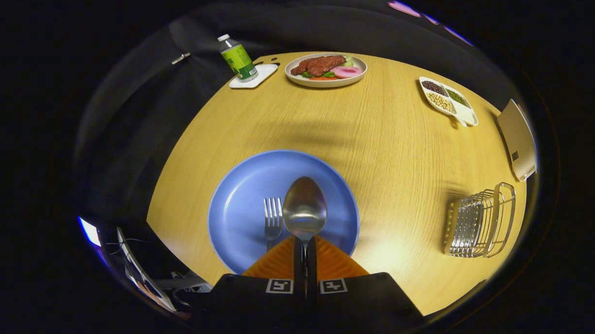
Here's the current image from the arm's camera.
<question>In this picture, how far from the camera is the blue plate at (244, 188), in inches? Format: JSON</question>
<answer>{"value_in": 9.0}</answer>
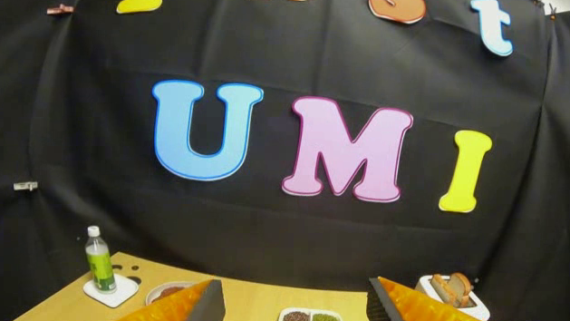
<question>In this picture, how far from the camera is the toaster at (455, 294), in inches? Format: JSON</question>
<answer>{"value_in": 19.8}</answer>
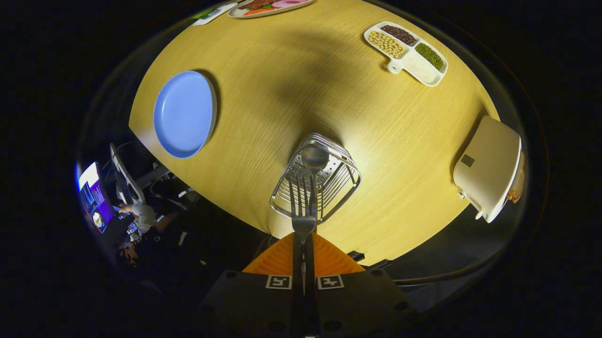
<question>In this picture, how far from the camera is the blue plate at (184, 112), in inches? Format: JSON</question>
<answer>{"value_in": 8.4}</answer>
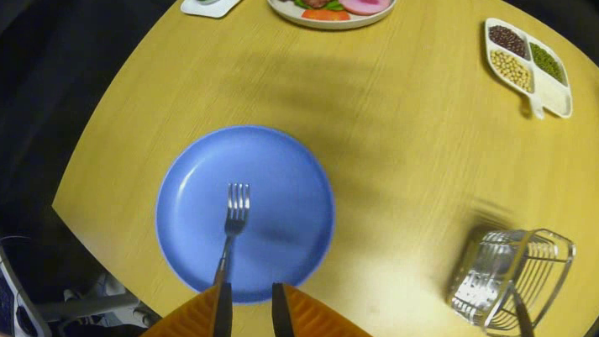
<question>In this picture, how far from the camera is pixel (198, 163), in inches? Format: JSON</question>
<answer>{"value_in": 12.3}</answer>
